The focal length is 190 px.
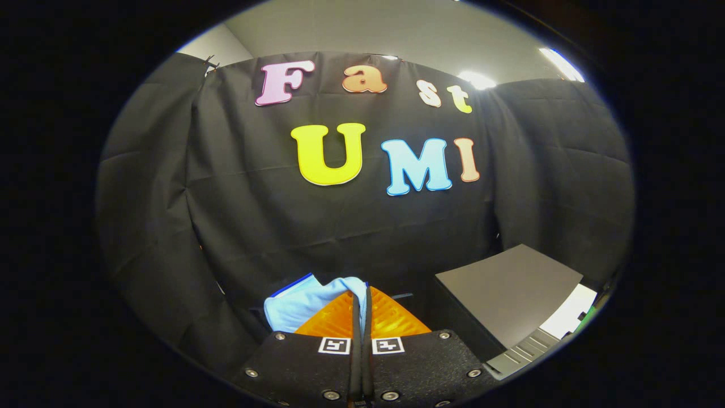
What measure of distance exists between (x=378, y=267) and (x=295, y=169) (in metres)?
0.643

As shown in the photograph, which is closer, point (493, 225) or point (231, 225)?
point (231, 225)

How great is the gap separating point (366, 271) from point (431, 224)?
0.434 m

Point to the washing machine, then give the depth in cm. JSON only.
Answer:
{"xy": [510, 289], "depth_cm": 27.7}

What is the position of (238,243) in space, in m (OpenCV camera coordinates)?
(-0.500, 0.142, 0.588)

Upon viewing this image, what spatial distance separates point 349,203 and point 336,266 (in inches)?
13.12

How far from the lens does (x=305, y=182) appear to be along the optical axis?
0.725 metres

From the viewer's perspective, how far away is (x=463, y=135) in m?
0.923

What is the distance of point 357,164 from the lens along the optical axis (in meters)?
0.798

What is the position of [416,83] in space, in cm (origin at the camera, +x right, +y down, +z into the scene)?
(29.0, -86.3, 81.0)

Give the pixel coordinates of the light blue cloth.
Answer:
(306, 303)

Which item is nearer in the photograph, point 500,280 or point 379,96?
point 500,280

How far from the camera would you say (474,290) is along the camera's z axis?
0.312 metres

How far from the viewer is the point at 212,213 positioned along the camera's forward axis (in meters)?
0.516

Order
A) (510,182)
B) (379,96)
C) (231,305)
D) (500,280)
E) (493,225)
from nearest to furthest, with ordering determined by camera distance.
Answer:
(500,280), (231,305), (379,96), (510,182), (493,225)

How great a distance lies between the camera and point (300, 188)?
718 mm

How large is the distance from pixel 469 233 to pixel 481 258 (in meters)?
0.290

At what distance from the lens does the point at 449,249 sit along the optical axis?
98.4cm

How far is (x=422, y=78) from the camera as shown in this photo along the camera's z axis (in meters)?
0.814
